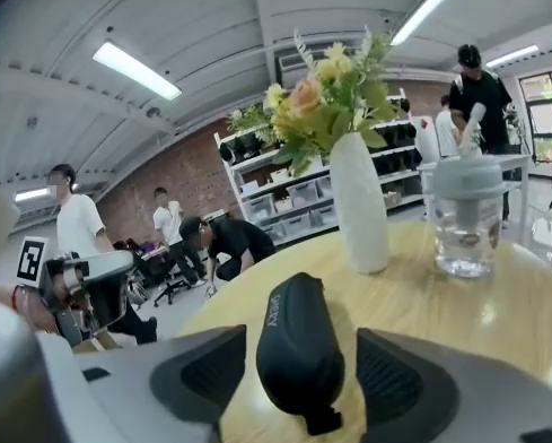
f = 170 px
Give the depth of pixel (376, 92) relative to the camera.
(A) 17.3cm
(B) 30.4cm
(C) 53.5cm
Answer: A
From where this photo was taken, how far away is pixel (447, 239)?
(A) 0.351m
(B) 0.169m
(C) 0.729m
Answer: B
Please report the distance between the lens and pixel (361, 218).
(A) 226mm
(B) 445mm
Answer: A
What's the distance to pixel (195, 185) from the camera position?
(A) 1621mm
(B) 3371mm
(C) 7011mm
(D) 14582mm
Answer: B
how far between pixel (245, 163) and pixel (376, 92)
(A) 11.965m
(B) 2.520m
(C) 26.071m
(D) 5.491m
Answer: B
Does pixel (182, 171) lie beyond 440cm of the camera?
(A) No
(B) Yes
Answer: A
